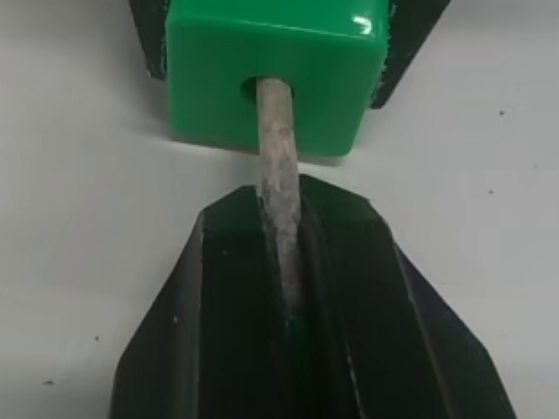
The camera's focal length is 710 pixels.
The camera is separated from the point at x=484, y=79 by 11.6 centimetres.
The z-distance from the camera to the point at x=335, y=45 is 8.5 centimetres.
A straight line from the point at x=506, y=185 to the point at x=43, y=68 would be 7.2 centimetres long.
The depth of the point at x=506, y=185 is 10.8 centimetres.
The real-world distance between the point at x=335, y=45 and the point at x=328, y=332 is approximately 3.6 centimetres.
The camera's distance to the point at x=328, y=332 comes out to 6.7 centimetres.
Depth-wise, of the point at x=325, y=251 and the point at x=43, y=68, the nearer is the point at x=325, y=251.
